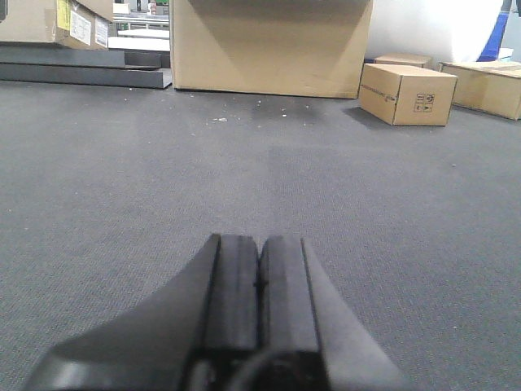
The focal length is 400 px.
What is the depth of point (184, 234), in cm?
37.8
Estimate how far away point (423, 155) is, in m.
0.621
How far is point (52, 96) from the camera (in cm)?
83.9
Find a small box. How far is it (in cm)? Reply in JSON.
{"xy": [407, 94], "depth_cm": 73.8}
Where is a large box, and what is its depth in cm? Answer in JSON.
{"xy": [269, 45], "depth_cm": 90.9}
